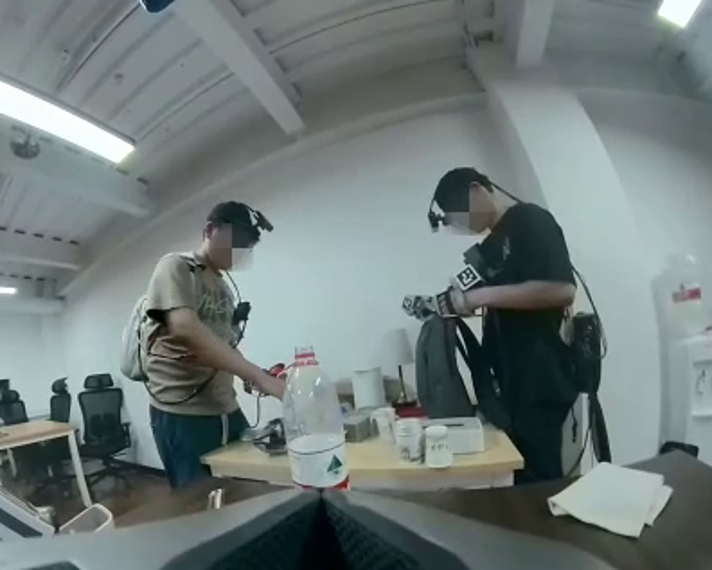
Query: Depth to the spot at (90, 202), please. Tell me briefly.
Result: 1.99 m.
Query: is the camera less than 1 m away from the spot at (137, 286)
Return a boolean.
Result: False
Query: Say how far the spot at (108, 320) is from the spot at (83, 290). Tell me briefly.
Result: Roughly 0.83 m in a straight line.
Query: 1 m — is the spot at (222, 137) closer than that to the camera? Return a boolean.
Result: False
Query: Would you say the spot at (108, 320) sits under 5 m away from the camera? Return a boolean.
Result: True
